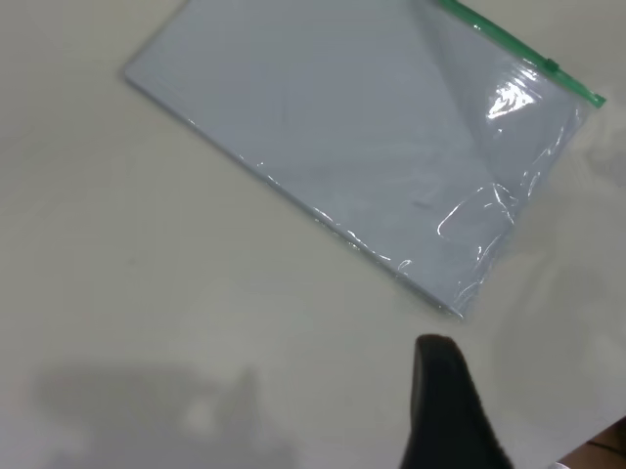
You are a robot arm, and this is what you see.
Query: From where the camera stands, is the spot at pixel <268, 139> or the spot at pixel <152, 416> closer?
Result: The spot at pixel <152, 416>.
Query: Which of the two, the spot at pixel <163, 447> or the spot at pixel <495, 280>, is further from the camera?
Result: The spot at pixel <495, 280>.
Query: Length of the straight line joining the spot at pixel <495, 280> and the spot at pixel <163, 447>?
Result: 279 mm.
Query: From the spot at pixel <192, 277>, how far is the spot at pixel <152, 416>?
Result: 97 mm.
